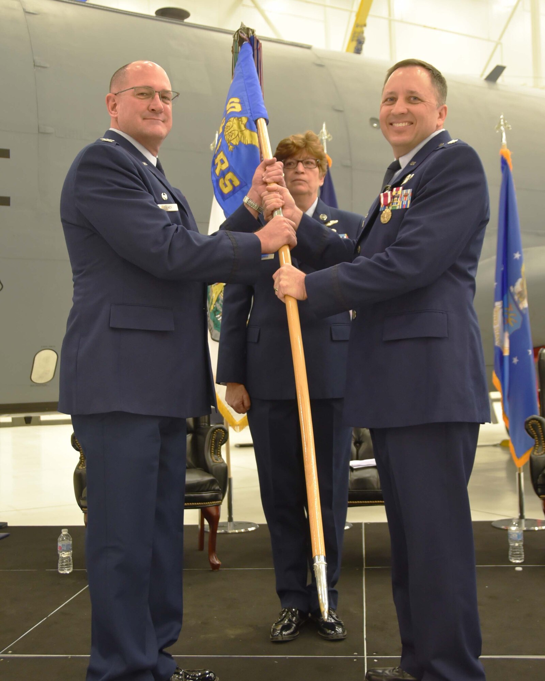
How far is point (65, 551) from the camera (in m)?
3.16
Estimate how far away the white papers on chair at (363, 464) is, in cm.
346.1
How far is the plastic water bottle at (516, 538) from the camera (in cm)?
320.3
